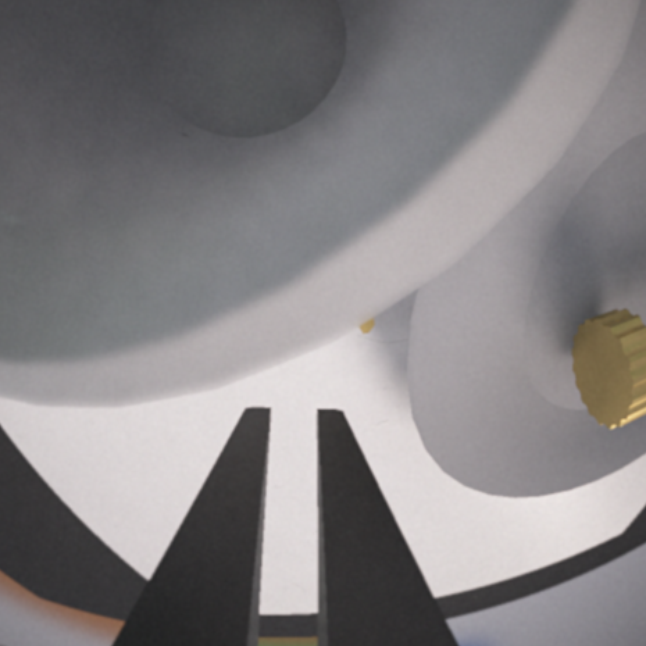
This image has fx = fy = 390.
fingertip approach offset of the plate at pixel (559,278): 1.4 in
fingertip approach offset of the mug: 1.5 in
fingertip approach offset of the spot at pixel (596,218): 1.5 in
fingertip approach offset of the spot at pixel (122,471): 1.4 in
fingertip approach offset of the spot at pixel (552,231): 1.5 in
